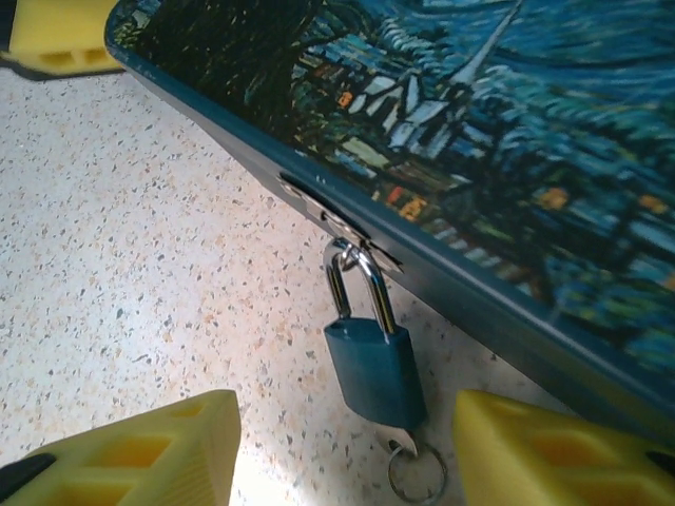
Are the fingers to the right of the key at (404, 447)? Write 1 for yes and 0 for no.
0
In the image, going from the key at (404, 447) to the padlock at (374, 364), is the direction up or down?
up
